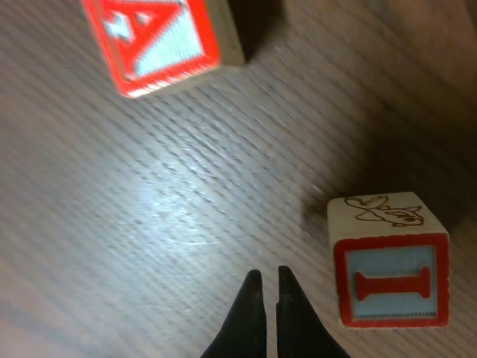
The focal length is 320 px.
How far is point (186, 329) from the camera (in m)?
0.143
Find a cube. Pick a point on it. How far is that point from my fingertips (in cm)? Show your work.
Where the fingertips would meet: at (259, 296), depth ≈ 9.5 cm
Cube: at (388, 234), depth ≈ 8.3 cm
Ahead = object depth − fingertip depth = 8.3 − 9.5 = -1.2 cm
Right of the fingertips ≈ 3.3 cm
Down from the fingertips ≈ -2.0 cm
Distance = √(ahead² + right² + down²) = √((-1.2)² + 3.3² + (-2.0)²) = 4.0 cm
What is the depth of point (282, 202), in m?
0.118
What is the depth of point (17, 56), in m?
0.117
